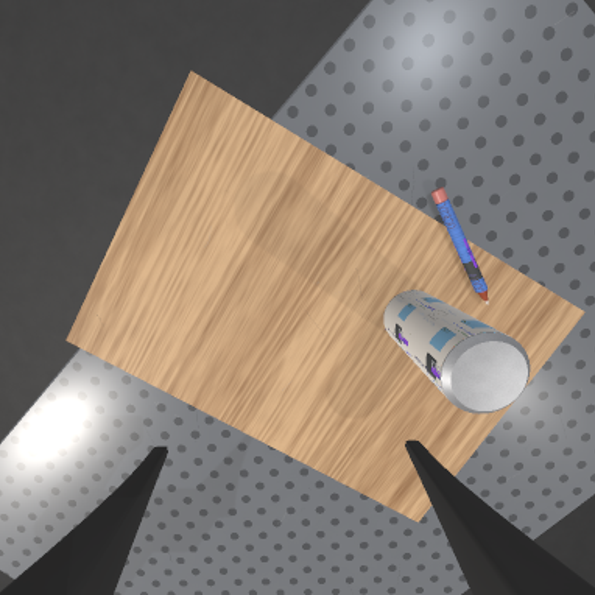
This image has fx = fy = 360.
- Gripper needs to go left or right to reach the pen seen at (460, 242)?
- Right.
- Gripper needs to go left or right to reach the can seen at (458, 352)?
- Right.
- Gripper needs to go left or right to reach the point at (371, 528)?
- Right.
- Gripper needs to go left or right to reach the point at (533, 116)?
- Right.
